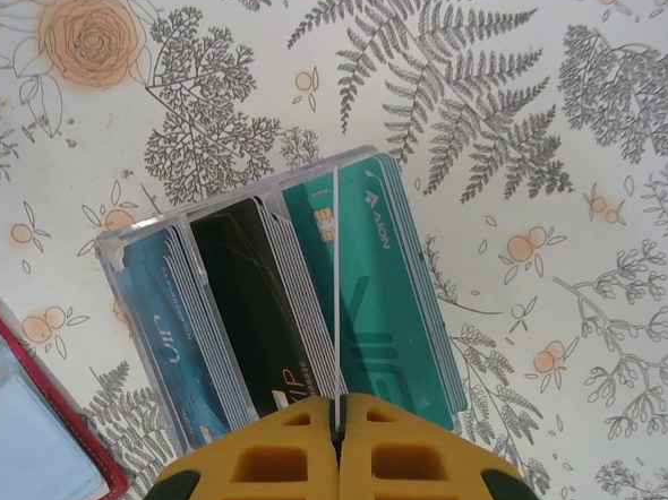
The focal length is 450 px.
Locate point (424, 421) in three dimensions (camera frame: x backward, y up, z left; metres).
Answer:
(-0.078, -0.030, -0.016)

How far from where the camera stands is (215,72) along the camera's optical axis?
194 millimetres

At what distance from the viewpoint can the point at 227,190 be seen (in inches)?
7.83

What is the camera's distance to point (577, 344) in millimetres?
217

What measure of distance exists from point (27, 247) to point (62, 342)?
1.77 inches

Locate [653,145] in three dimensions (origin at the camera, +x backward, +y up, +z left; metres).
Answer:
(-0.211, 0.050, -0.152)

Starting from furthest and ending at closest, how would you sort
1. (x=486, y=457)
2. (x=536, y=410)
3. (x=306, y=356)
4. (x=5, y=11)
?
(x=536, y=410)
(x=5, y=11)
(x=306, y=356)
(x=486, y=457)

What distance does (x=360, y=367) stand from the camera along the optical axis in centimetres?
15.7

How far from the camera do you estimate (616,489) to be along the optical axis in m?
0.226

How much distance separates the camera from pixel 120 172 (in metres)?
0.195

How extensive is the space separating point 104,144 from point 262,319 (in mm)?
109

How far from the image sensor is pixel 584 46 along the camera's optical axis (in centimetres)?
20.4

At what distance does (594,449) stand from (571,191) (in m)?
0.132

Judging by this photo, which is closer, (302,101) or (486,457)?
(486,457)

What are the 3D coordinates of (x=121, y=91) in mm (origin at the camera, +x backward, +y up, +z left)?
(-192, 69, 91)

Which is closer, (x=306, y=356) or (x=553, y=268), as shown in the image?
(x=306, y=356)

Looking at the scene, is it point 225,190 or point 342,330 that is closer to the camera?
point 342,330

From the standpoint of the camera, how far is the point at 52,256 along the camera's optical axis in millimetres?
196

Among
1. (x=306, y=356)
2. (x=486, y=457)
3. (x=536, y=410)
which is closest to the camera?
(x=486, y=457)

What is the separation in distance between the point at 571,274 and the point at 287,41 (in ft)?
0.560

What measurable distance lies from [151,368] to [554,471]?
20.5 centimetres

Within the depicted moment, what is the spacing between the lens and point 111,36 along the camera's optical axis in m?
0.190

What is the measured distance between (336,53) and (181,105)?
7.2 cm
